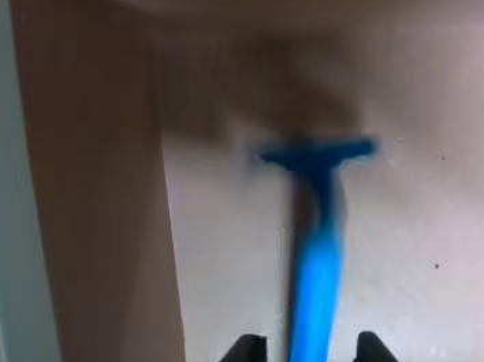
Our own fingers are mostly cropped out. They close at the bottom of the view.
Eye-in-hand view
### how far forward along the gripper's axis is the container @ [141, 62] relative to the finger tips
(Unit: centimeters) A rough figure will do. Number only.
6

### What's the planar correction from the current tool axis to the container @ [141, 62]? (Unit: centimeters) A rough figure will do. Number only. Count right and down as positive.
[-4, -5]

